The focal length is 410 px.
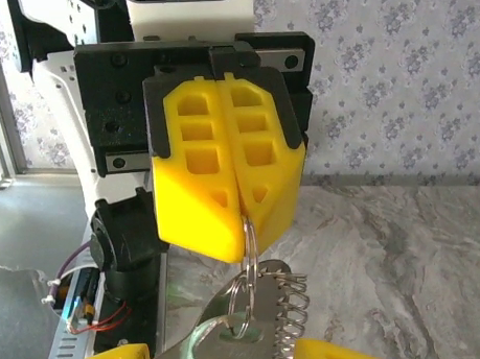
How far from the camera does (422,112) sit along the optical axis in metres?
0.798

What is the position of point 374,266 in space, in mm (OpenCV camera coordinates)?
(199, 130, 607)

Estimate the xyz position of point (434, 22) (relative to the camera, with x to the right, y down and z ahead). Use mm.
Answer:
(320, -259, 707)

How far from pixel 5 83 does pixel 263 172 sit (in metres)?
0.694

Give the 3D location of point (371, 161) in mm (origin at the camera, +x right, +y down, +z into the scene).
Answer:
(265, -36, 844)

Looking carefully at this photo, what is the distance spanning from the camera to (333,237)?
657mm

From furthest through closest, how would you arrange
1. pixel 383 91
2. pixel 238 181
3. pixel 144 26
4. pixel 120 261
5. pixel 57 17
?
pixel 383 91
pixel 120 261
pixel 57 17
pixel 144 26
pixel 238 181

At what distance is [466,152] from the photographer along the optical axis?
86.2cm

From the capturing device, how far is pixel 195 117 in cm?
13.8

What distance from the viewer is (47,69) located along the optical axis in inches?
17.40

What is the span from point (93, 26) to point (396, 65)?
604 millimetres

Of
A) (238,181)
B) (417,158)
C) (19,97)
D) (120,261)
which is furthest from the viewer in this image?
(417,158)

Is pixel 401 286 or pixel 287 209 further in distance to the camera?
pixel 401 286

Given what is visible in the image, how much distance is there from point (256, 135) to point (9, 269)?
53.2 cm

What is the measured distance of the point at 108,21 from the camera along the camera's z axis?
26.8cm

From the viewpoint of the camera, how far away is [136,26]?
172 mm

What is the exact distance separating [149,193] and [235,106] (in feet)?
1.093

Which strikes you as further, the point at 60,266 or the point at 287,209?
the point at 60,266

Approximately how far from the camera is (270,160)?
139 mm

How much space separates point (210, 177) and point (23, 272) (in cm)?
51.8

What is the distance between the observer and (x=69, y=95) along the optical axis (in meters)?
0.443

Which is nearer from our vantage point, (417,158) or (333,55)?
(333,55)

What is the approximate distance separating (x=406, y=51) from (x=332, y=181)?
27.0 centimetres
